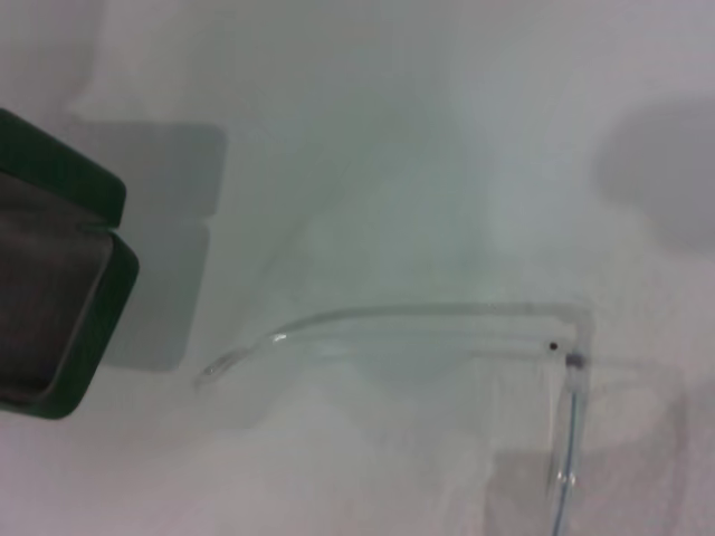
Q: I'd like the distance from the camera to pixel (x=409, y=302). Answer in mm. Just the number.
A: 243
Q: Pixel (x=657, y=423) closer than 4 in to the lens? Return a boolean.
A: false
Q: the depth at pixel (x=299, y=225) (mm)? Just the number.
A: 262
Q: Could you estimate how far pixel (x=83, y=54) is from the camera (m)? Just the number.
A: 0.312
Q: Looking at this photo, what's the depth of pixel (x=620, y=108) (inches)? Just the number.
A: 9.6
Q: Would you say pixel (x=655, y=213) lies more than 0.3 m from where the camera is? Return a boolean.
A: false
